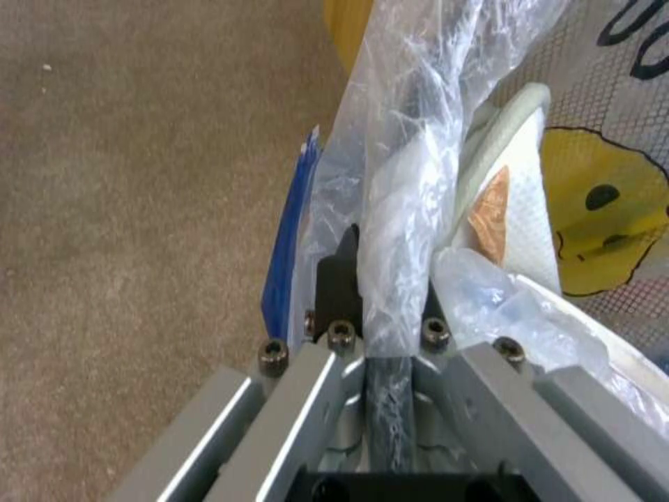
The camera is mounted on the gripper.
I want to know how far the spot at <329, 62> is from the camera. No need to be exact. 65 centimeters.
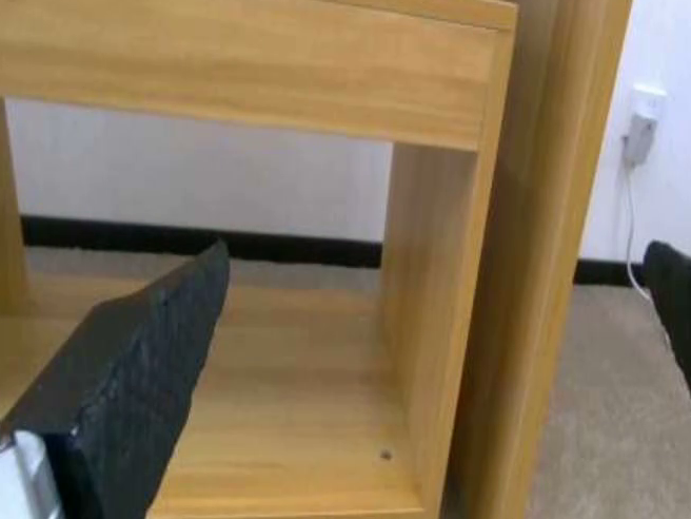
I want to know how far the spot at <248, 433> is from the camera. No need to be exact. 63 centimeters.
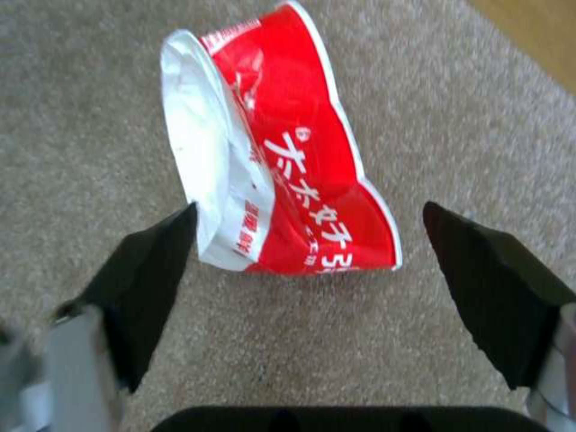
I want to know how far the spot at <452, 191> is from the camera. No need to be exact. 22 centimeters.
